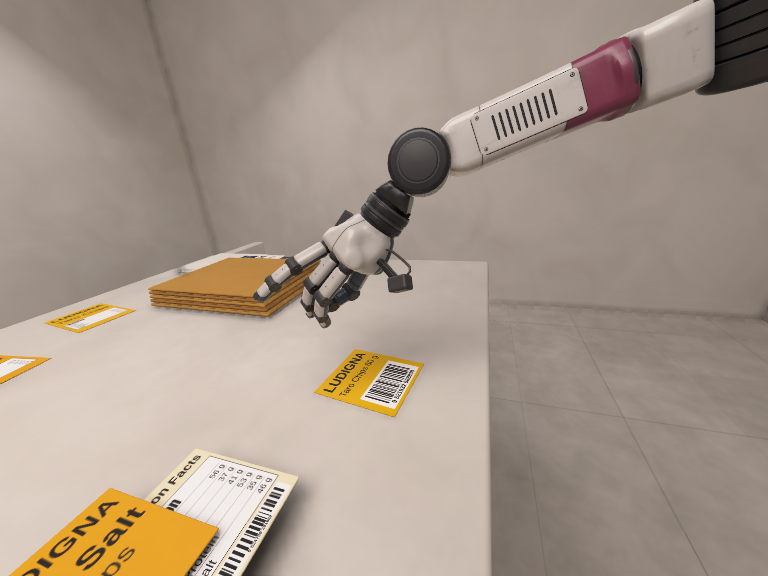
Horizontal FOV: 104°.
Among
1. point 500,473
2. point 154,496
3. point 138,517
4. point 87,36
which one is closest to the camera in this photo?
point 138,517

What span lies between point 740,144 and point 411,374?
2419 mm

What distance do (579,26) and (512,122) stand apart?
210.1cm

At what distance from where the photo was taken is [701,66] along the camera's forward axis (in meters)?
0.266

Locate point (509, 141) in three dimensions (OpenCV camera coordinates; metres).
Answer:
(0.130, -0.152, 0.313)

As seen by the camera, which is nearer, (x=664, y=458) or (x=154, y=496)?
(x=154, y=496)

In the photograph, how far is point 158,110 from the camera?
2.483 m

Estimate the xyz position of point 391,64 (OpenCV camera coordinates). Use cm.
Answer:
(5.0, -148.7, 201.3)

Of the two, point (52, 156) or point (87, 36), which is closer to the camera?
point (52, 156)

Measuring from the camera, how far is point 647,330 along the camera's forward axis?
189.9cm

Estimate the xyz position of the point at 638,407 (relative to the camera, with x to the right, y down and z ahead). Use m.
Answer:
(1.127, 0.529, 1.340)

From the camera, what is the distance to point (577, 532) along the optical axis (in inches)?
36.01

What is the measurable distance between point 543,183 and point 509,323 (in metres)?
0.962

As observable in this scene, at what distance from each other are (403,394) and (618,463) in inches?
45.53

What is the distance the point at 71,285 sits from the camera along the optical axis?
2.011m

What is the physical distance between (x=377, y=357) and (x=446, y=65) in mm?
2104

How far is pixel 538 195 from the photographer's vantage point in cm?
204.0

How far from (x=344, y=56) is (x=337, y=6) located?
0.274 metres

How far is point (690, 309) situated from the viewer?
202.2 centimetres

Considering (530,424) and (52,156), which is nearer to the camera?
(530,424)

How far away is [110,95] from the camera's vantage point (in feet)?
7.101

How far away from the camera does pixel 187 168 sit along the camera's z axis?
2749mm

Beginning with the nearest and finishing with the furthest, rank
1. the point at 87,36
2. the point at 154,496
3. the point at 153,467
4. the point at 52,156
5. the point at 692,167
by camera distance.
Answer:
the point at 154,496, the point at 153,467, the point at 692,167, the point at 52,156, the point at 87,36
